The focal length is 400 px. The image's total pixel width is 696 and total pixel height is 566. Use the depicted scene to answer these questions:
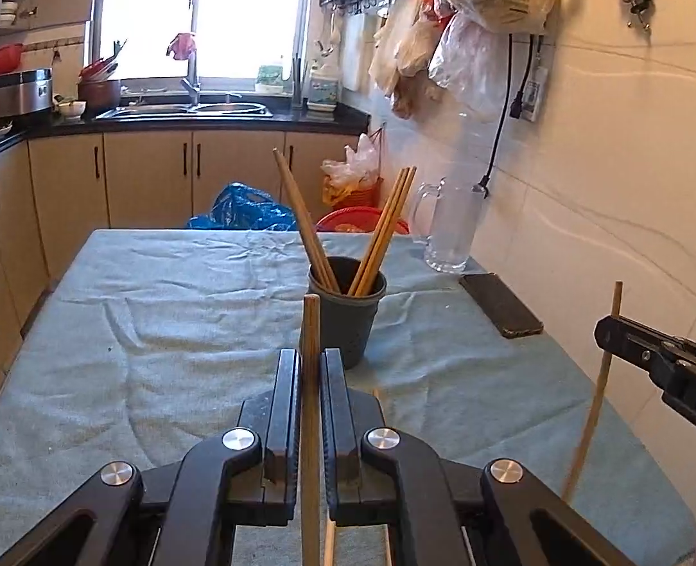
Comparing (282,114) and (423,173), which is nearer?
(423,173)

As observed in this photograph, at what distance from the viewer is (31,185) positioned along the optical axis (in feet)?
3.960

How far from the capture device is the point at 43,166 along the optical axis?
1194mm

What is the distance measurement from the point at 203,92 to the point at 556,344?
193.3cm

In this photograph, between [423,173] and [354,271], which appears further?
[423,173]

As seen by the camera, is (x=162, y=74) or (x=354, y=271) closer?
(x=354, y=271)

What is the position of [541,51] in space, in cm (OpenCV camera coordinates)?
(40.8, -45.7, 63.4)

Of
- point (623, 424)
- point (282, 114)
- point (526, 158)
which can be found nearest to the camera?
point (623, 424)

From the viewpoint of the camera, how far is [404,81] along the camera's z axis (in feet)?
3.582

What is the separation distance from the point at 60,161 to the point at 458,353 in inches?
62.07

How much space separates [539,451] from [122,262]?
0.609 metres

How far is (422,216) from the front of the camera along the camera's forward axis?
118.6 centimetres

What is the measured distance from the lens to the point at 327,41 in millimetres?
1667

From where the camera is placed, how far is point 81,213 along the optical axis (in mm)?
1355

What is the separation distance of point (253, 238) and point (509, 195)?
55.0cm

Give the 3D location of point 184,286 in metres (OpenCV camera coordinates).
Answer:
(-0.224, 0.006, 0.513)

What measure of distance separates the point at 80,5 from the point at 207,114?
1042mm

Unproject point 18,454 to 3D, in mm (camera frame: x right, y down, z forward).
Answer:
(-279, 157, 229)

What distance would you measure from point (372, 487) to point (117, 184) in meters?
1.630

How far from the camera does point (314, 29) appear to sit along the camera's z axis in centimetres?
169.9

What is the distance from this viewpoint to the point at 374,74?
1213 millimetres

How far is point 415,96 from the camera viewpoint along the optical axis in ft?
3.677

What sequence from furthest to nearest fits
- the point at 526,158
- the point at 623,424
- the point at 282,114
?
the point at 282,114
the point at 526,158
the point at 623,424
